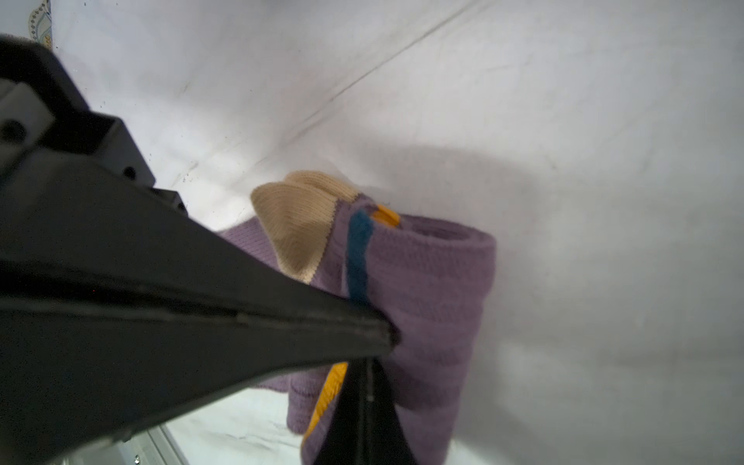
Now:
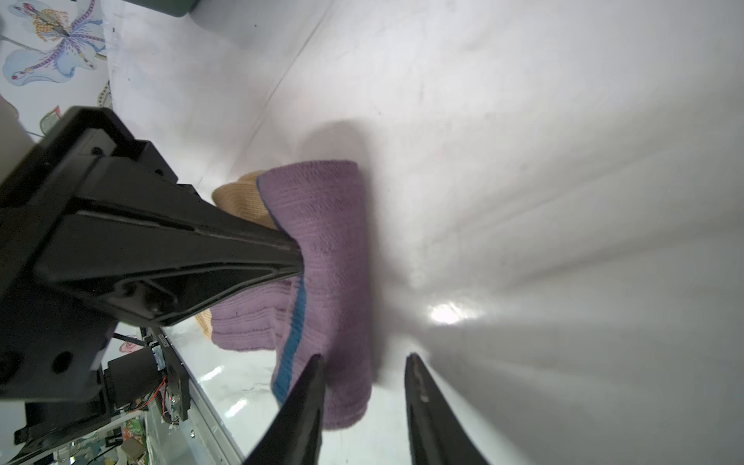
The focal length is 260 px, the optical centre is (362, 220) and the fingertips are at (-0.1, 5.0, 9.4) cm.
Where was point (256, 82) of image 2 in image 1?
[319, 63]
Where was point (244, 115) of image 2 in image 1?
[287, 101]
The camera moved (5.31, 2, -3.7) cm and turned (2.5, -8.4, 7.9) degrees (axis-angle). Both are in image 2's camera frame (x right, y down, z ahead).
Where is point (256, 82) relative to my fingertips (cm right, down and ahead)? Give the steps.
Match in image 1: (319, 63)
Lens distortion: small
Corrected for the turn = (319, 63) rotated by (-2.5, 8.4, -7.9) degrees = (339, 85)
Parallax in x = 339 - 256 = 83 px
Pixels from centre = 339 - 362 = -23 px
Depth = (focal length * move right - pixels from centre * move ahead) / parallax = (260 * 5.31 - (-23) * (-3.7)) / 83 = (1380.6 - 85.1) / 83 = 1295.5 / 83 = 15.6 cm
Right of the camera: about -6.3 cm
Down from the camera: about -7.7 cm
From the fingertips = (right, down, depth) - fingertips = (-6.3, -7.7, 15.6) - (-0.1, 5.0, 9.4) = (-6.2, -12.7, 6.2) cm
Between the fingers? no
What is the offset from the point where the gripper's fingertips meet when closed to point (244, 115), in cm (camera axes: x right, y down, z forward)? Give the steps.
Match in image 1: (287, 101)
Lens distortion: small
Corrected for the turn = (287, 101) rotated by (-2.5, 8.4, -7.9) degrees = (314, 126)
Parallax in x = 314 - 244 = 70 px
Pixels from centre = 314 - 362 = -48 px
Depth = (focal length * move right - pixels from centre * move ahead) / parallax = (260 * 5.31 - (-48) * (-3.7)) / 70 = (1380.6 - 177.6) / 70 = 1203 / 70 = 17.2 cm
Right of the camera: about -7.7 cm
Down from the camera: about -6.5 cm
From the fingertips = (right, down, depth) - fingertips = (-7.7, -6.5, 17.2) - (-0.1, 5.0, 9.4) = (-7.6, -11.5, 7.8) cm
Between the fingers? no
